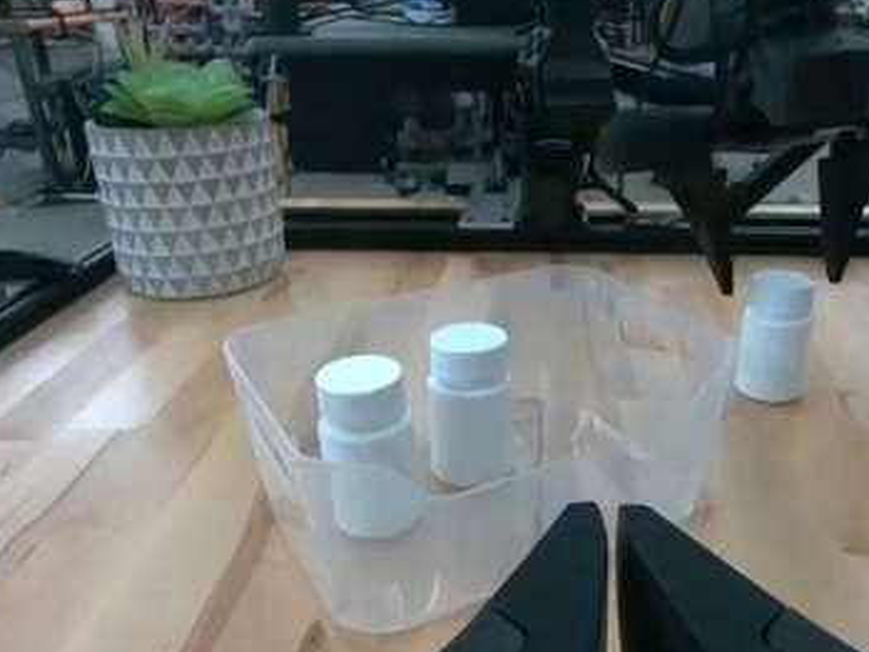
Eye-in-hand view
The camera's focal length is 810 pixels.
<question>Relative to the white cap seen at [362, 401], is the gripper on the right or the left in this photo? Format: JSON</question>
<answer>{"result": "right"}</answer>
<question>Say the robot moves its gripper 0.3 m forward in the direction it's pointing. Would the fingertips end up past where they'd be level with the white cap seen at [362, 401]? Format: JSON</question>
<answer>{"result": true}</answer>
